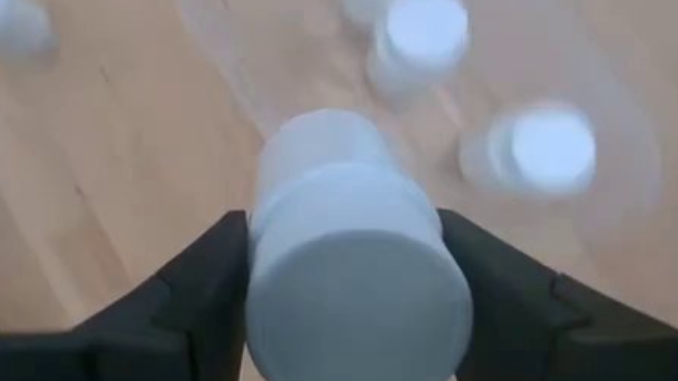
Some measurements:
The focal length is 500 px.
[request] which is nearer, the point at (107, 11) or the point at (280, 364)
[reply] The point at (280, 364) is the nearer one.
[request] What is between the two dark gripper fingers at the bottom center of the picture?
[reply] It is a white plastic bottle with a round end facing the camera.
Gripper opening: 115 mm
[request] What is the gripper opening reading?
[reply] The gripper opening reads 115 mm.
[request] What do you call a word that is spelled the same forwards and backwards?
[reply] A palindrome
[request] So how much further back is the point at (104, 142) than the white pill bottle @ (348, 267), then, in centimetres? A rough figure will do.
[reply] 21 centimeters behind.
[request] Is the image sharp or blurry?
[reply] Somewhat blurry
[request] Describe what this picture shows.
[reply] A dark two-fingered gripper holds a white bottle above a light wooden surface, with more white bottles standing around it.
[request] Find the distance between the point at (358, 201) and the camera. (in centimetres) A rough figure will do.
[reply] The camera is 8 centimeters from the point at (358, 201).
